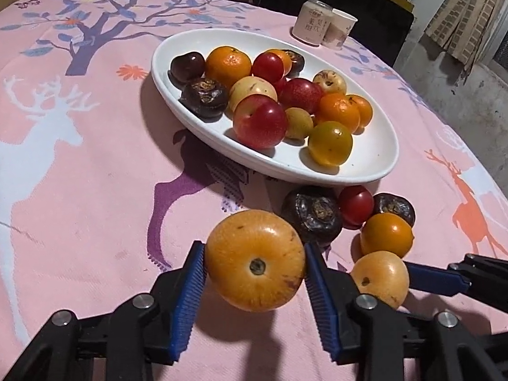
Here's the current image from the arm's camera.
- how far is the paper cup from the camera along each axis (x right, y down, z forward)? give three numbers in cm.
= (18.5, -32.8, 49.6)
